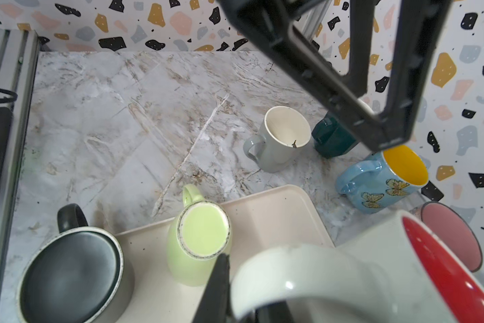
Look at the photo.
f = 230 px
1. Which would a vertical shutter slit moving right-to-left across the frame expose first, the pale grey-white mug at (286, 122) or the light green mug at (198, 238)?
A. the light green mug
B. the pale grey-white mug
B.
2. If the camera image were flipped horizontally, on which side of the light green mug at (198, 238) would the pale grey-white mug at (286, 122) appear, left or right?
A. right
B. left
B.
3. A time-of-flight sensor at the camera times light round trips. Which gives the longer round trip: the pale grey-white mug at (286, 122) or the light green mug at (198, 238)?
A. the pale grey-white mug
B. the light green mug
A.
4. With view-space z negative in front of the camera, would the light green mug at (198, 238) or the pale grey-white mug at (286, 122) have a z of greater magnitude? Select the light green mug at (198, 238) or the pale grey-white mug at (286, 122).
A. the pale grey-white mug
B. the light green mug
A.
